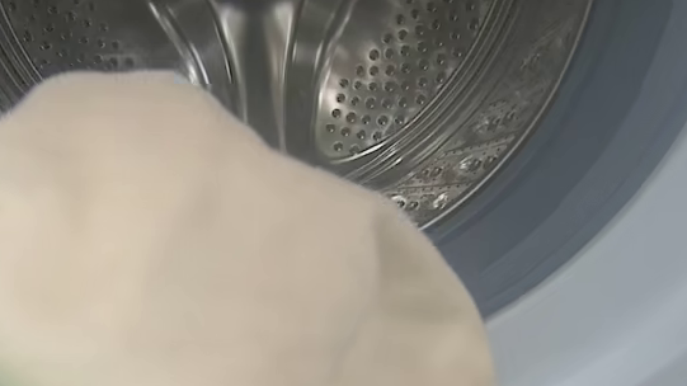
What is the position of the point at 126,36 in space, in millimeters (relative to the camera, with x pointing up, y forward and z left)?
(143, 585, 199)

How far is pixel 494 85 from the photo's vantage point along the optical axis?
0.630m

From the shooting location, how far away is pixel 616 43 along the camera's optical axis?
11.54 inches

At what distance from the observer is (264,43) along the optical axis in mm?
605

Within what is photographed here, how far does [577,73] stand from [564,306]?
10.9 cm

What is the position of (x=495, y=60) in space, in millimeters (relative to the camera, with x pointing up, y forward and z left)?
(116, 636, -134)

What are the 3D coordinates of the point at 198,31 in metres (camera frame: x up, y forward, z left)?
(0.144, 0.591, 0.132)

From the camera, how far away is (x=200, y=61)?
0.599 metres

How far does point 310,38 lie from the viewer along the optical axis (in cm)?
61.2

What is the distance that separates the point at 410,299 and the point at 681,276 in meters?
0.249

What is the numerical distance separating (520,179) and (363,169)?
341 millimetres

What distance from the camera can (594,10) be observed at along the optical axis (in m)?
0.305

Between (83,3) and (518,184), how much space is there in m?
0.429

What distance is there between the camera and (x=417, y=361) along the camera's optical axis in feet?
0.400

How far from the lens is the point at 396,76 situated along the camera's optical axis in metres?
0.647

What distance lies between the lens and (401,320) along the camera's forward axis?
122mm
